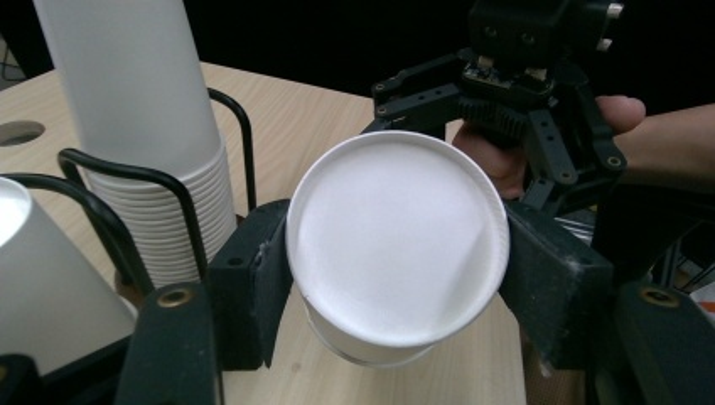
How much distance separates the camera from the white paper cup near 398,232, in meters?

0.088 m

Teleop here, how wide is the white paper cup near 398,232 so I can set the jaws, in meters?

0.051 m

